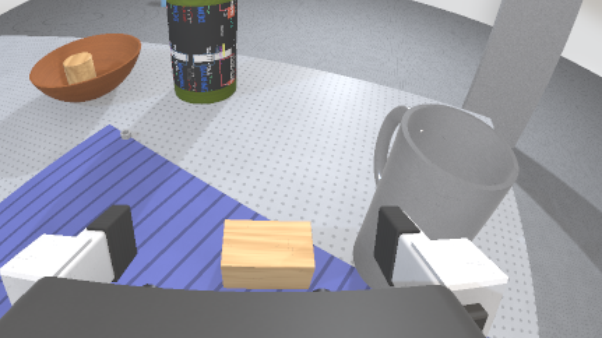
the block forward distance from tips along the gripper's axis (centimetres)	5.7
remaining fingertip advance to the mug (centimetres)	1.9
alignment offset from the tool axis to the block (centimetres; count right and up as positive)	(0.4, -4.0)
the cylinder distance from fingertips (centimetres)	32.7
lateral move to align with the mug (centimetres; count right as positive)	7.7
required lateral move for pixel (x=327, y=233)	right
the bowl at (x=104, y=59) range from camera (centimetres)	38.5
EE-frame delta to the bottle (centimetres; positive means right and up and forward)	(-5.5, 11.1, 19.5)
